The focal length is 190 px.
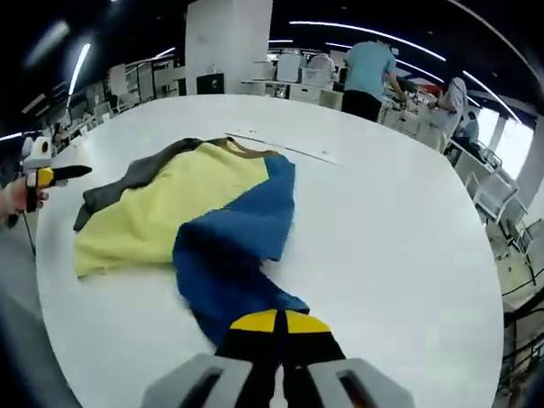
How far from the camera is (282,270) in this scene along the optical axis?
18.2 centimetres

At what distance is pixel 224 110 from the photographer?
697 millimetres

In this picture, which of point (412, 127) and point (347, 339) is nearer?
point (347, 339)

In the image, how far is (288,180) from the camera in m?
0.27

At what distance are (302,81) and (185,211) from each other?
2325 mm

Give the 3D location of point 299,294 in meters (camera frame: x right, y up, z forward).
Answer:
(0.026, -0.084, 0.163)

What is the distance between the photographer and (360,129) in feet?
2.00

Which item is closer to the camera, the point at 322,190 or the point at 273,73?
the point at 322,190

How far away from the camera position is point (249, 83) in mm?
2417

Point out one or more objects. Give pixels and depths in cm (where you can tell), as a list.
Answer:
- big white counter [402, 226]: 23.7 cm
- garment [194, 217]

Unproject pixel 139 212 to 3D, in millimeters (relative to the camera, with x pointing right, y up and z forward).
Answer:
(-182, -7, 215)

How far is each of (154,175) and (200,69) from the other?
9.589 feet

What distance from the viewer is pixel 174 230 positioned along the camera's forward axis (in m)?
0.21

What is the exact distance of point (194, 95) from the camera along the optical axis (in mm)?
1141

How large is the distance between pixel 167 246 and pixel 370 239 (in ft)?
0.80

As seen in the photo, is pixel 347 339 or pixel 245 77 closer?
pixel 347 339

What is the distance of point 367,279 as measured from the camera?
173mm

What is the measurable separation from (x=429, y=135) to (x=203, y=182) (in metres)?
2.07
